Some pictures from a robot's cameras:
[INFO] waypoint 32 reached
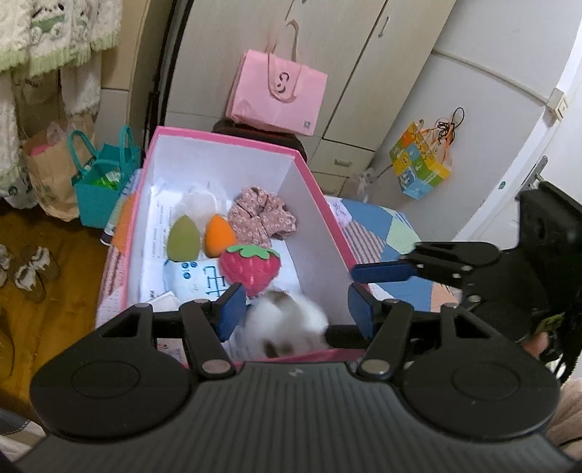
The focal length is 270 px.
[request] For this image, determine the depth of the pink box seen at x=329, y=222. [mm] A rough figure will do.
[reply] 297 millimetres
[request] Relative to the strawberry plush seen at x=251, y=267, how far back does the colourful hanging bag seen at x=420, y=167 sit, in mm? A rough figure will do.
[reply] 664 millimetres
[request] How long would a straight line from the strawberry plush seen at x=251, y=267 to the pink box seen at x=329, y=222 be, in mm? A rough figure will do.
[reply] 99 millimetres
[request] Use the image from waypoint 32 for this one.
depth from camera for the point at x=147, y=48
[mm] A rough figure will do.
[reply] 800 millimetres
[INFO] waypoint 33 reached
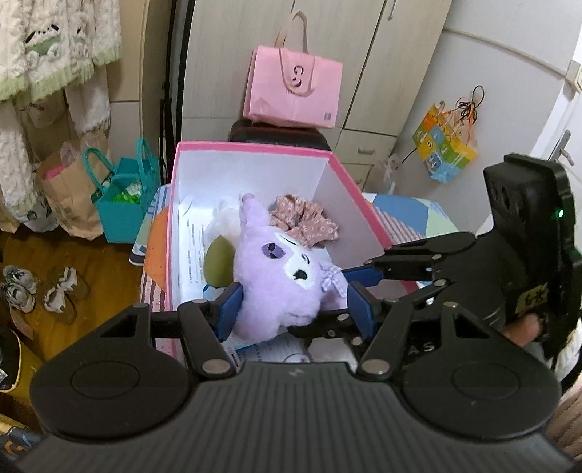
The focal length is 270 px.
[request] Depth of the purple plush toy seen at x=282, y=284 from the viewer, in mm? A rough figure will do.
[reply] 137 millimetres
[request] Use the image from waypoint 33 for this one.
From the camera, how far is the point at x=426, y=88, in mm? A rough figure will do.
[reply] 1047 millimetres
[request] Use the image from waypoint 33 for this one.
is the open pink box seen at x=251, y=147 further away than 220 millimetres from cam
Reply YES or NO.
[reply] YES
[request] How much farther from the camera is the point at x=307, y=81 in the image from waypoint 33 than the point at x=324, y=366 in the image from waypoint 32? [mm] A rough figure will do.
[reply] 762 millimetres
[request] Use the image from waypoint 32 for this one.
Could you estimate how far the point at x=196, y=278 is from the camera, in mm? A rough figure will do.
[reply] 269 millimetres
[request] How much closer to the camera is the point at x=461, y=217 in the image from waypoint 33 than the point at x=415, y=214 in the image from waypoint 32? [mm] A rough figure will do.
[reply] 157 millimetres
